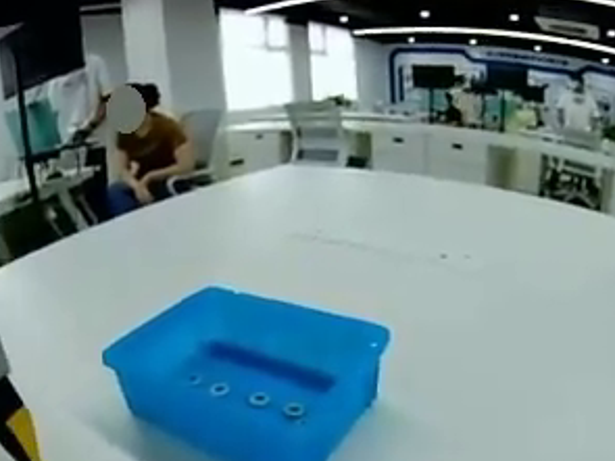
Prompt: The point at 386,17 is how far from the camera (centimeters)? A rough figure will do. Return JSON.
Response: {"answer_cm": 597}

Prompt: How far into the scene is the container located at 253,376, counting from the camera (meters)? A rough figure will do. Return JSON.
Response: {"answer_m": 0.32}

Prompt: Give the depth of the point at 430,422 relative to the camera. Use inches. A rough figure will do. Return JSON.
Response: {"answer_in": 10}

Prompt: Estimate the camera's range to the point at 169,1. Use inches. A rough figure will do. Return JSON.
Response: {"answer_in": 141}

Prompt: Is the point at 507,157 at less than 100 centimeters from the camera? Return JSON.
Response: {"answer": false}

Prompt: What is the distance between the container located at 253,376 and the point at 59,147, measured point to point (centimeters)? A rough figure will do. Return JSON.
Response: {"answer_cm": 182}

